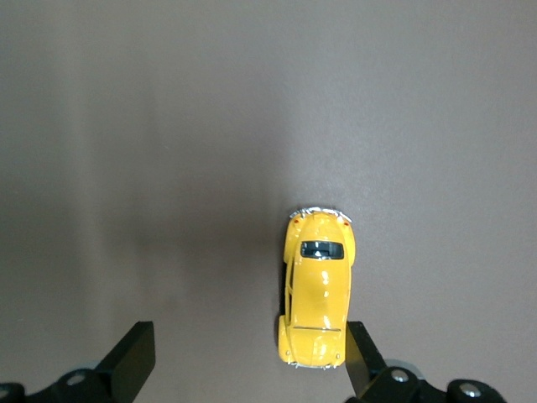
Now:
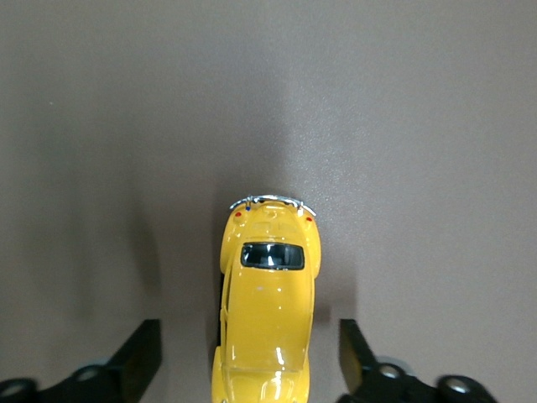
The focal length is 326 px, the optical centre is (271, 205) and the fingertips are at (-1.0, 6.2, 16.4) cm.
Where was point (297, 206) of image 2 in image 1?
[337, 215]
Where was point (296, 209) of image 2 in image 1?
[337, 217]
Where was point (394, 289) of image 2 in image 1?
[411, 275]
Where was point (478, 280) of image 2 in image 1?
[478, 268]
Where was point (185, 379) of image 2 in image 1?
[257, 339]
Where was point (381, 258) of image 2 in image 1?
[401, 252]
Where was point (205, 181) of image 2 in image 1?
[269, 196]
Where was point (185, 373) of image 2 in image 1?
[257, 334]
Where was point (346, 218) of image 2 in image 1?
[373, 222]
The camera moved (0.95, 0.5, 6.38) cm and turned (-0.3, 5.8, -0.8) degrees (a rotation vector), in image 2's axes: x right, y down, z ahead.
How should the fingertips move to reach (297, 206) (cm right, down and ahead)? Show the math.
In image 1: (337, 215)
Lens distortion: small
With the camera's turn undone = (337, 215) rotated by (0.3, -5.8, 0.8) degrees = (303, 214)
Shift in y = 214 - 206 = 8 px, too small to triangulate
Depth ≈ 15.3 cm
Right of the camera = (x - centre x) * depth / focal length = (297 - 271) * 15.3 / 326 = 1.2 cm
Down from the camera = (y - centre y) * depth / focal length = (206 - 205) * 15.3 / 326 = 0.0 cm
Offset = (right, down, depth) - fingertips = (1.2, 0.0, 15.3) - (-1.0, 6.2, 16.4) = (2.2, -6.2, -1.1) cm
Is that point where the fingertips would close? no
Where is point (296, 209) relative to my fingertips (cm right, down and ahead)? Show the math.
In image 1: (337, 217)
Lens distortion: small
With the camera's turn undone = (337, 217) rotated by (0.3, -5.8, 0.8) degrees = (303, 216)
Shift in x = 303 - 296 = 7 px, too small to triangulate
Depth ≈ 14.8 cm
Right of the camera = (x - centre x) * depth / focal length = (296 - 271) * 14.8 / 326 = 1.1 cm
Down from the camera = (y - centre y) * depth / focal length = (209 - 205) * 14.8 / 326 = 0.2 cm
Offset = (right, down, depth) - fingertips = (1.1, 0.2, 14.8) - (-1.0, 6.2, 16.4) = (2.1, -6.0, -1.6) cm
Is that point where the fingertips would close? no
